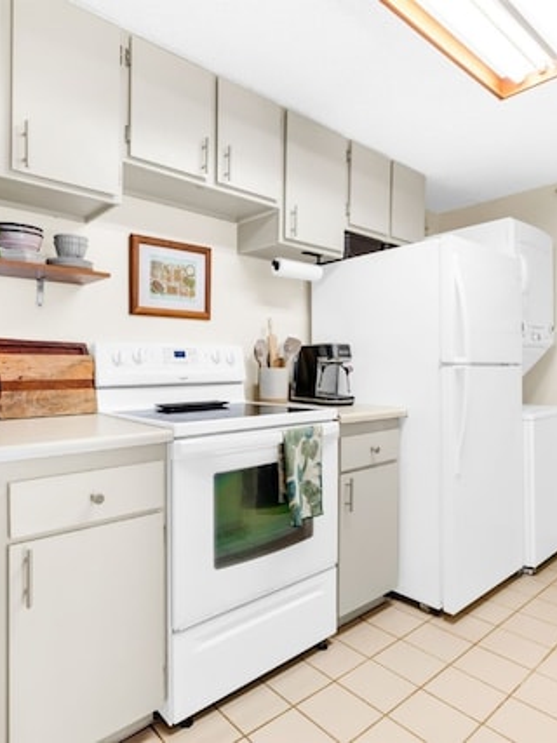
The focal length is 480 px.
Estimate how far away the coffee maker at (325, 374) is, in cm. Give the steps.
Edge pixels: (292, 373), (351, 373)
Actual size ≈ 28.0 cm
Apparent size = 351 - 292 = 59 px
Depth = focal length * actual size / apparent size = 480 * 28.0 / 59 = 227.8 cm
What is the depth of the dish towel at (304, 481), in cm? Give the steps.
Edge pixels: (300, 427), (302, 524)
Actual size ≈ 35.2 cm
Apparent size = sqrt((302 - 300)^2 + (524 - 427)^2) = 97 px
Depth = focal length * actual size / apparent size = 480 * 35.2 / 97 = 174.2 cm
